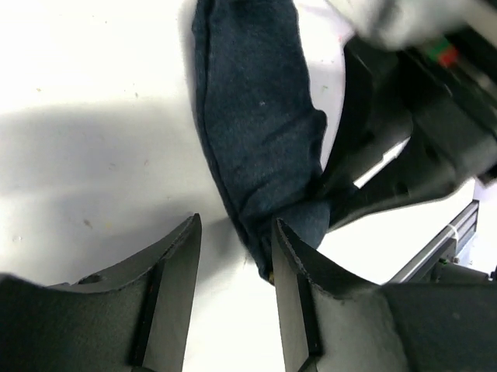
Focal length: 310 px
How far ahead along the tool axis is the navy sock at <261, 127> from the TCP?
~5 cm

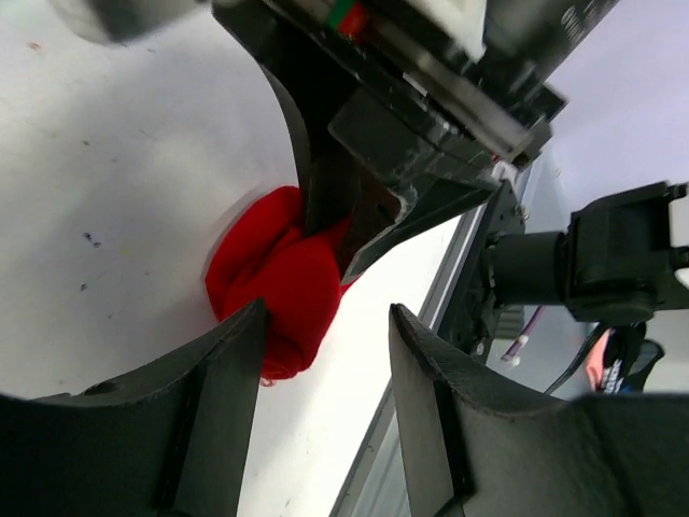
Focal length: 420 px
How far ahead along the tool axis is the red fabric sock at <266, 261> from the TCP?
~3 cm

